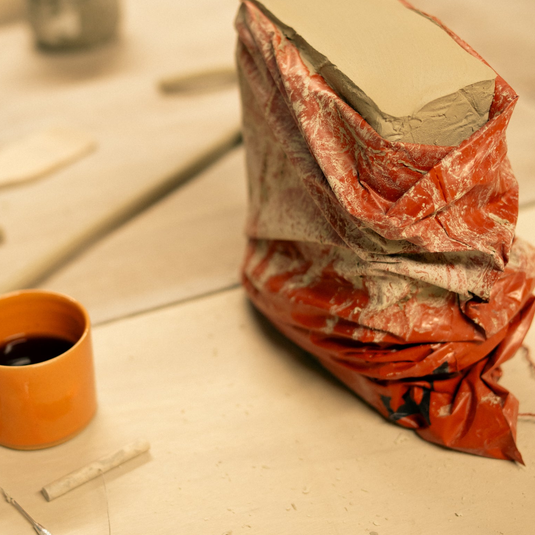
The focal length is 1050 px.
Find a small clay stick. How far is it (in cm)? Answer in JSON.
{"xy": [93, 469], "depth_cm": 65.0}
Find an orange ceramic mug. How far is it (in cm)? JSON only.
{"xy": [29, 385], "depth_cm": 63.0}
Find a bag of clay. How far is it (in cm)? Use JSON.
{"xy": [385, 206], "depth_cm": 61.0}
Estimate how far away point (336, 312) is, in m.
0.658
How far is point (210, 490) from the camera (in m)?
0.648
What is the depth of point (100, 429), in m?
0.686
